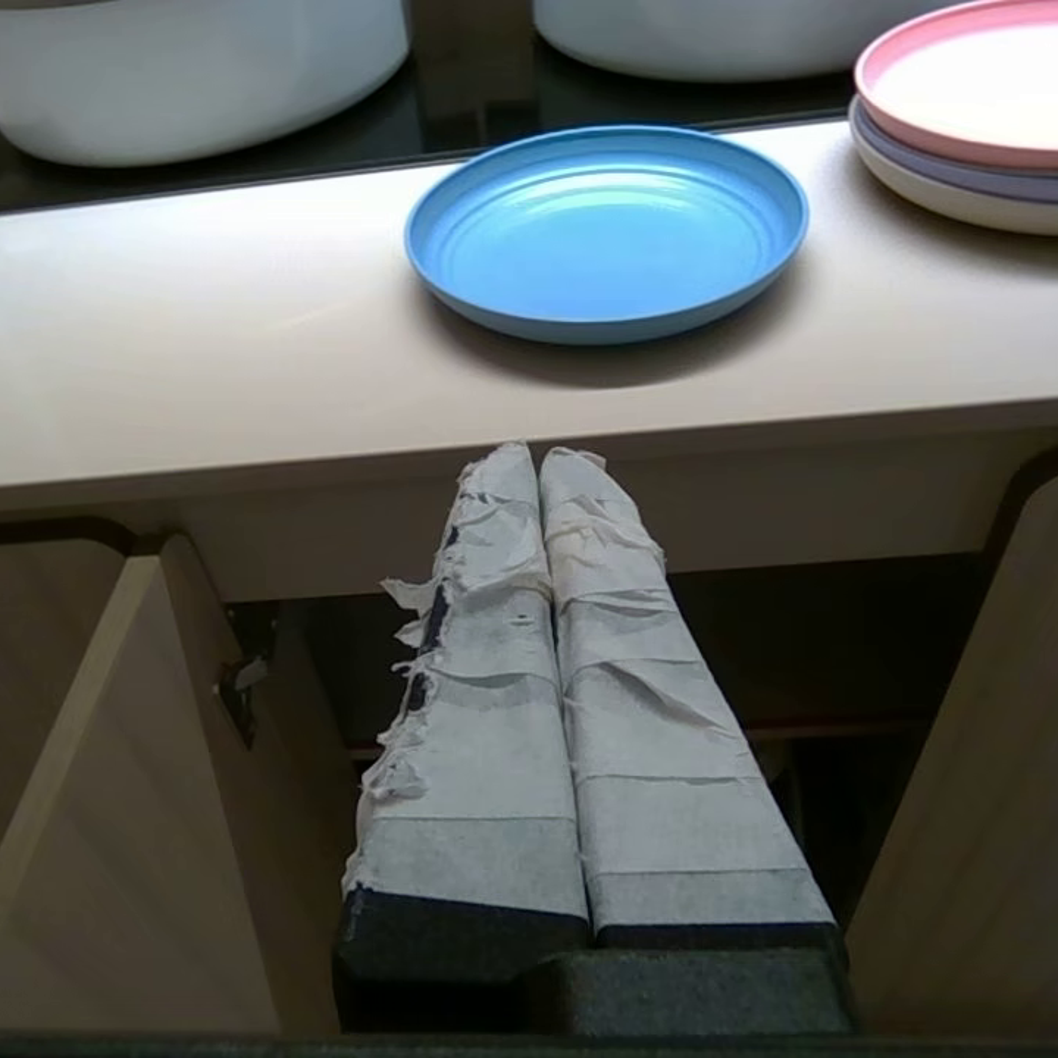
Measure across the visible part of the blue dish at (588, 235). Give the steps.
Physical size ≈ 19.5 cm
Endpoints: (406, 235), (803, 235)
Size in pixels = 803 - 406 = 397 px
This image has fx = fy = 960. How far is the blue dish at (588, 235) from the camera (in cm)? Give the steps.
Distance from the camera = focal length * physical size / size in pixels = 960 * 19.5 / 397 = 47.2 cm
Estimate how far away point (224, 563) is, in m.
0.47
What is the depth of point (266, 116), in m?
0.61
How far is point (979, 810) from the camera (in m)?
0.63
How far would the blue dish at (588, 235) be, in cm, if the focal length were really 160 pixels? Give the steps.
Distance from the camera = focal length * physical size / size in pixels = 160 * 19.5 / 397 = 7.9 cm
